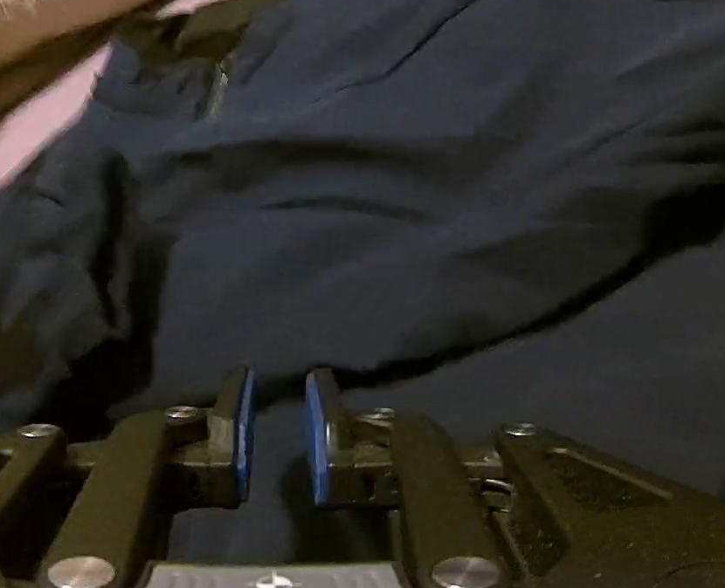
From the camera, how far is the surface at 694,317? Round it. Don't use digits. Fourteen centimetres.
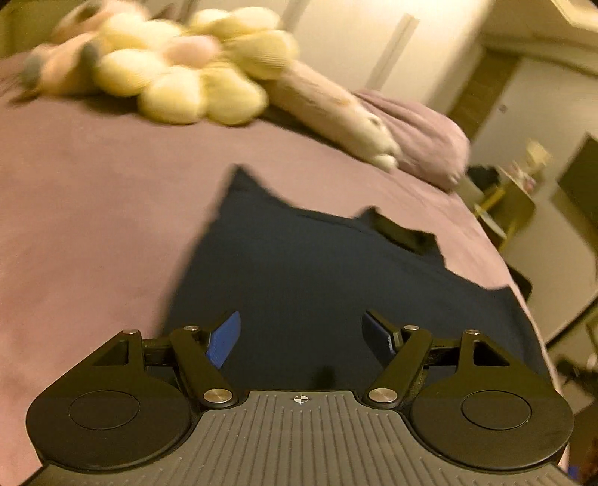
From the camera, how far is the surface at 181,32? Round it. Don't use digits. Fifty-four centimetres.
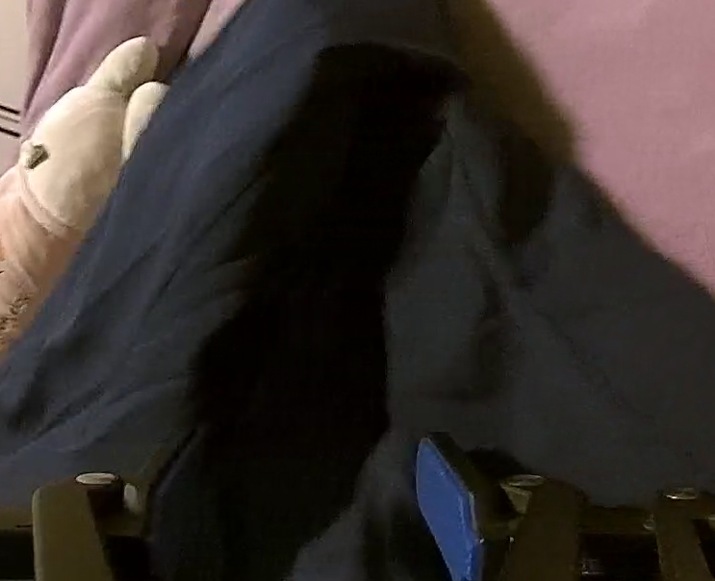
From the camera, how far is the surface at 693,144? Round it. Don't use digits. Fifteen centimetres.
